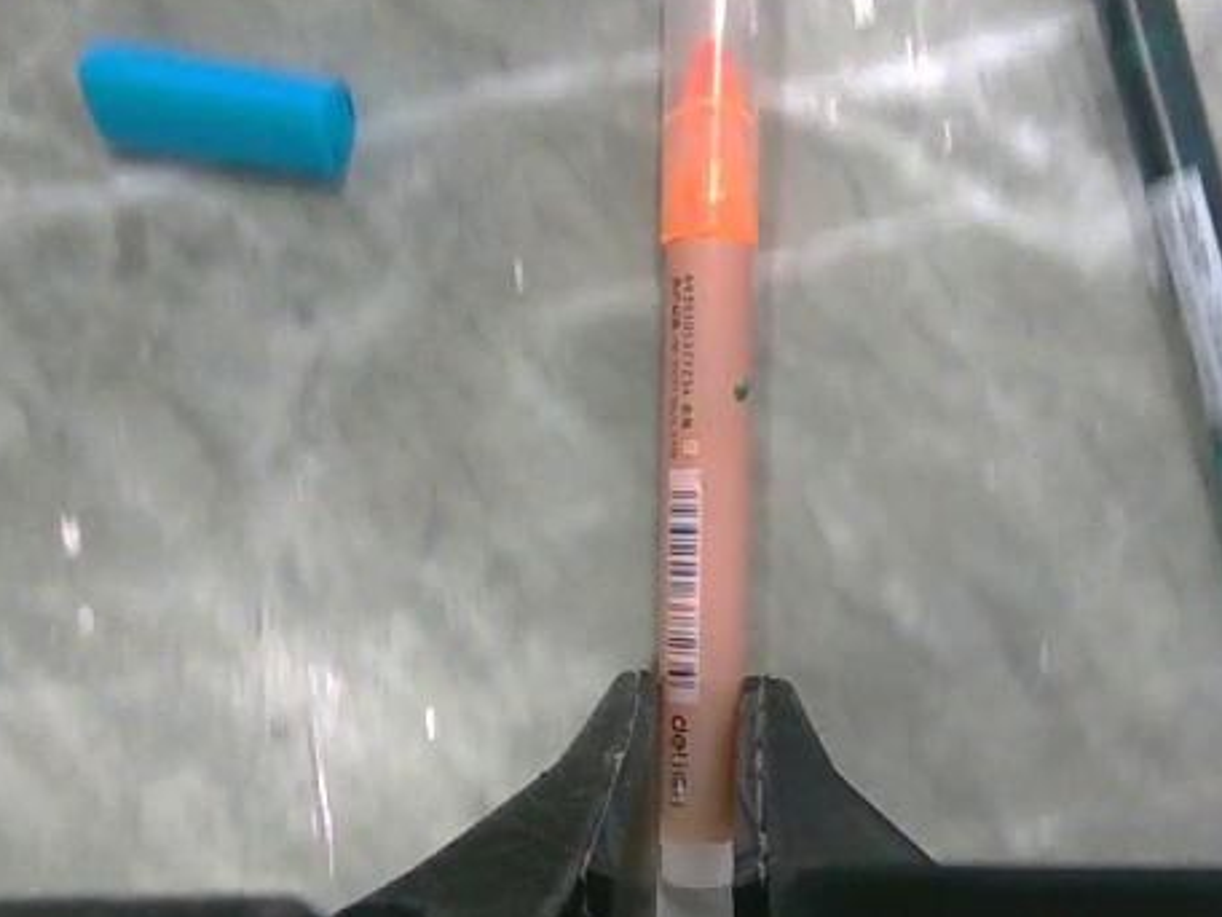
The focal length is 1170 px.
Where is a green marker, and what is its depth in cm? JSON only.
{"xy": [1159, 89], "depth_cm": 14.7}
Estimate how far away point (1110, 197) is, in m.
0.155
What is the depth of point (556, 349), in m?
0.153
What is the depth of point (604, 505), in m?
0.154
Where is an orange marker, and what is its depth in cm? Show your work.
Position in the image: (708, 202)
Edge pixels: (662, 405), (750, 406)
Apparent size = √((750 - 662)² + (406 - 405)²) = 88 px
Real size ≈ 1.1 cm
Depth = focal length · real size / apparent size = 1170 · 1.1 / 88 = 14.6 cm
